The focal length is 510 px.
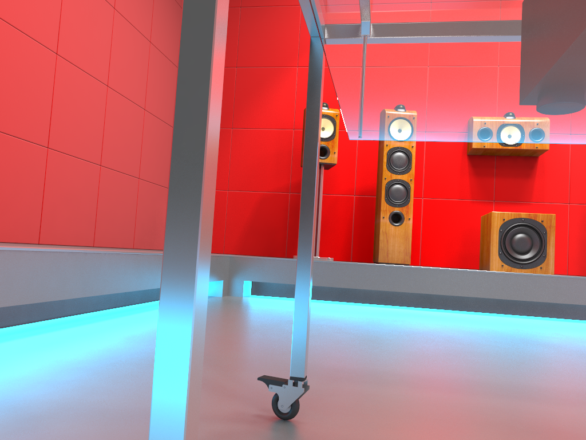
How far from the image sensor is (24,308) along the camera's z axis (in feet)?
5.41

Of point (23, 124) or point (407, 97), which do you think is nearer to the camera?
point (407, 97)

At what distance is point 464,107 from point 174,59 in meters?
3.83

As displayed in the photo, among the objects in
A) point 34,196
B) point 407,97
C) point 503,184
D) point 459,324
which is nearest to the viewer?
point 407,97

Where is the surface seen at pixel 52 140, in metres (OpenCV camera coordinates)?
(-1.26, -0.42, 2.67)

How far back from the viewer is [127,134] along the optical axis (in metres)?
3.42

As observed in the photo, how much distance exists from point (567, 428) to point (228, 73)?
369 cm

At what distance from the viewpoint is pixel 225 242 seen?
398 centimetres

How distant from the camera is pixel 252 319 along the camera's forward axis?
210 centimetres

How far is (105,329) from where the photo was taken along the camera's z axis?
1.63m

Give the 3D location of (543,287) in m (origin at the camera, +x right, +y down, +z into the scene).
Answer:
(1.39, 0.38, 2.82)

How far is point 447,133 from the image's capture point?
78 cm

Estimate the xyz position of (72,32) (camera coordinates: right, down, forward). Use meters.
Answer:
(-1.21, -1.03, 2.79)

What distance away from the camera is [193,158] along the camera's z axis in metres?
0.33

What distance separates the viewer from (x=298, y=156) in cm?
393

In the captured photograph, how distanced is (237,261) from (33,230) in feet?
3.76

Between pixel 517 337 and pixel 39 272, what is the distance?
1.75 meters

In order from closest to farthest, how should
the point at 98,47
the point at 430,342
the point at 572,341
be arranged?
the point at 430,342
the point at 572,341
the point at 98,47

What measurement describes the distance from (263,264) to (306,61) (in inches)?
69.9

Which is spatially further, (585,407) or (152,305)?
(152,305)

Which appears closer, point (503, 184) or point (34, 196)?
point (34, 196)

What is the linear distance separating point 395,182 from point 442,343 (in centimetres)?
162

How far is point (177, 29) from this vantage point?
13.5 feet
